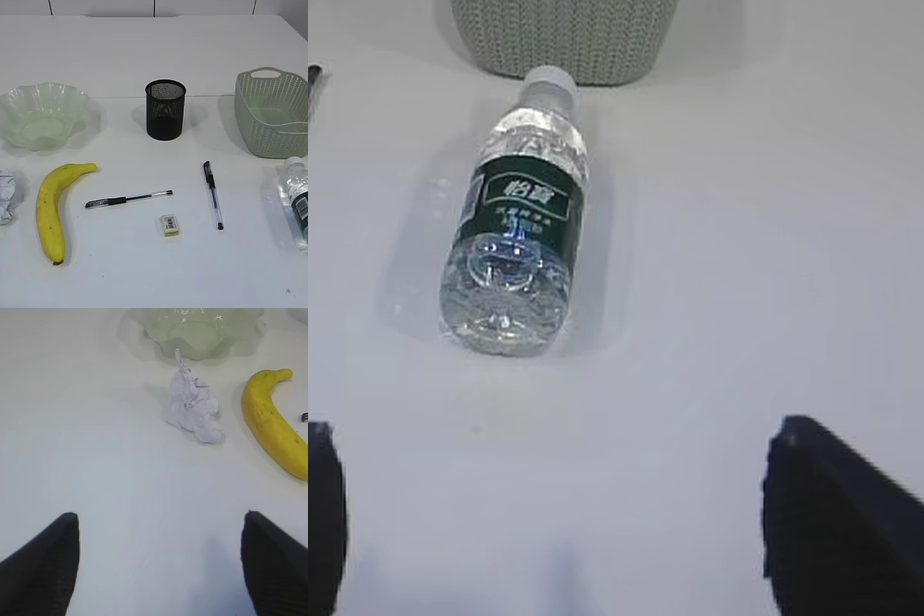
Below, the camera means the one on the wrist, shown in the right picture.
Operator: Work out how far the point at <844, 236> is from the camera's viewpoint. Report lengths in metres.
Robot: 0.45 metres.
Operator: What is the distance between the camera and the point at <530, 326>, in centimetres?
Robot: 36 centimetres.
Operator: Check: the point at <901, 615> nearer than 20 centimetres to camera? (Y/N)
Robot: Y.
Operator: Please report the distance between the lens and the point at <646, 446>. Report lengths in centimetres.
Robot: 37 centimetres.
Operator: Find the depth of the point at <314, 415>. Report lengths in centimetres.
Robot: 36 centimetres.
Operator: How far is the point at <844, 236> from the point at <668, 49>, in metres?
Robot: 0.19 metres.
